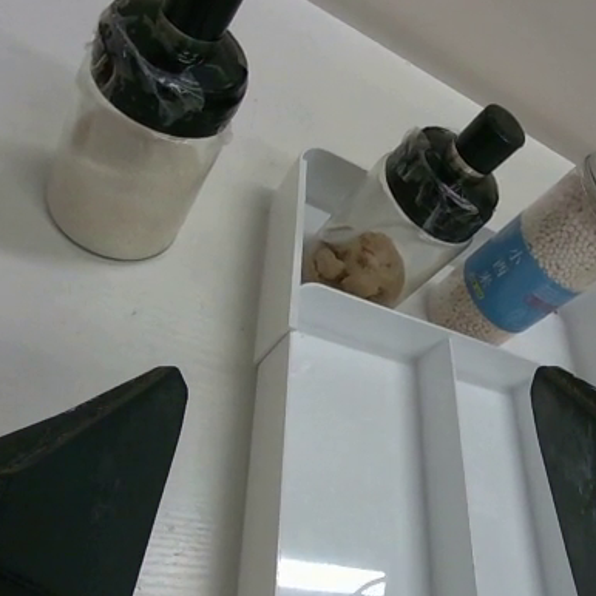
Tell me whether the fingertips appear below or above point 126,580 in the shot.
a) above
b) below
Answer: a
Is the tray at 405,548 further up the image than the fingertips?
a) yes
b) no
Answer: b
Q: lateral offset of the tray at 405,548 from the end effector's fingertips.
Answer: Right by 2.0 centimeters
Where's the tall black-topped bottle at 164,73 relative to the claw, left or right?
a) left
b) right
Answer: a
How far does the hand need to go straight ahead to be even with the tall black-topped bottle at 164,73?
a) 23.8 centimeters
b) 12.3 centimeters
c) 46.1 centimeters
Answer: b
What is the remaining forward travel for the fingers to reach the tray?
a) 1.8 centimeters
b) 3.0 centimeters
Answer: a
